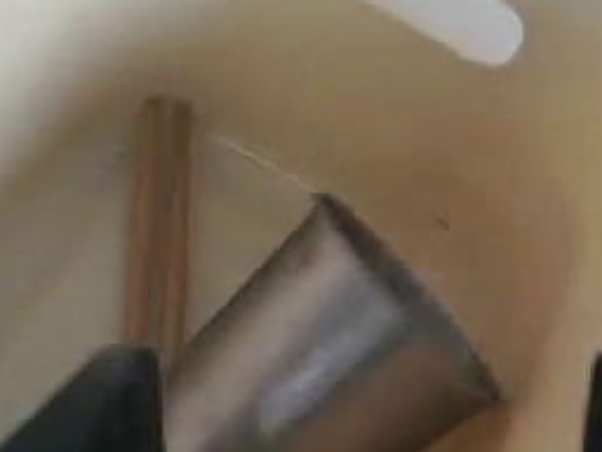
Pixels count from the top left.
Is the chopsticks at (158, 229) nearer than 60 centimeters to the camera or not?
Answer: yes
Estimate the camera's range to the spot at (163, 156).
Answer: 41 centimeters
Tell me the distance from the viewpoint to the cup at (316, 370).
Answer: 30 centimeters
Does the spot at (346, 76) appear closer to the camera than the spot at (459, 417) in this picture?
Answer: no
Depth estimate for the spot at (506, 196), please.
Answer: 37 centimeters
